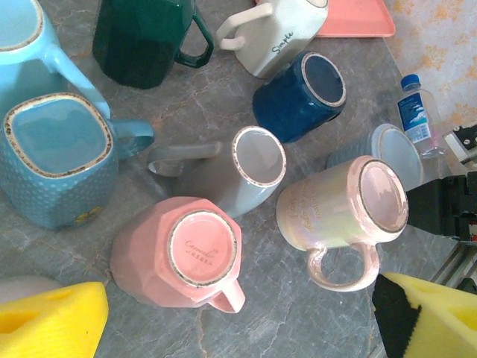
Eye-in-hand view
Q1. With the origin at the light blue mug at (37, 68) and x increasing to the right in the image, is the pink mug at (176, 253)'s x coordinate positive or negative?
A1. Positive

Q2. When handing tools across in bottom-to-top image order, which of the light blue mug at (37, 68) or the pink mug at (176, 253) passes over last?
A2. The light blue mug

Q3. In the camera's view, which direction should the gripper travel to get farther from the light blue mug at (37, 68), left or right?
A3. Right

